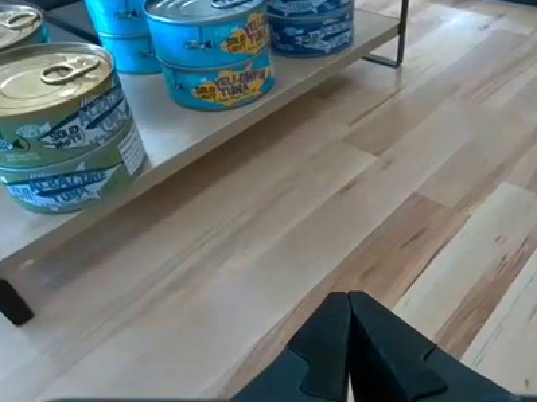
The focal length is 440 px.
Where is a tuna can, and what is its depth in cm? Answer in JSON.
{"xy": [207, 24], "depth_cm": 27.6}
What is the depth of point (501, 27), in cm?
50.2
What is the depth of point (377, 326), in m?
0.084
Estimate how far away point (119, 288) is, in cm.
26.6
